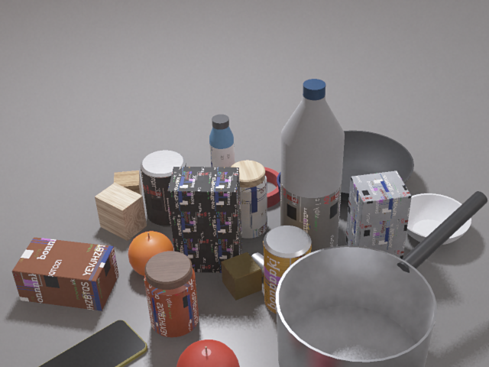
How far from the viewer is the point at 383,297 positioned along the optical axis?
1.013 m

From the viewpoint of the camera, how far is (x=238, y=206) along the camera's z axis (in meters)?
1.069

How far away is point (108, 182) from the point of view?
131.1 cm

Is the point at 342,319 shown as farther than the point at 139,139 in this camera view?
No

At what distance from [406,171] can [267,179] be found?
9.60 inches

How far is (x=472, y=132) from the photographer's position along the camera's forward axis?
55.49 inches

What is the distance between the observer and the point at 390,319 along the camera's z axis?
102.3 centimetres

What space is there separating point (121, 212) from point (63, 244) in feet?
0.355

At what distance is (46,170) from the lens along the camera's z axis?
1.346 m

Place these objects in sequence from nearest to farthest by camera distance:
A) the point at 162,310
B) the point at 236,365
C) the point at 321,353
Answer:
the point at 321,353
the point at 236,365
the point at 162,310

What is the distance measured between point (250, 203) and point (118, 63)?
714 mm

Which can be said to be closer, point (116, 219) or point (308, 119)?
point (308, 119)

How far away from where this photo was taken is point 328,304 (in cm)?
104.2

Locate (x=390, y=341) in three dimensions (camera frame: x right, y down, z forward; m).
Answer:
(0.202, 0.217, 0.990)

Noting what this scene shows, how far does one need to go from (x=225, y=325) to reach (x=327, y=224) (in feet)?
0.678

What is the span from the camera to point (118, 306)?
106.3cm

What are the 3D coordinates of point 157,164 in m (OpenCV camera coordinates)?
(-0.141, -0.031, 1.162)
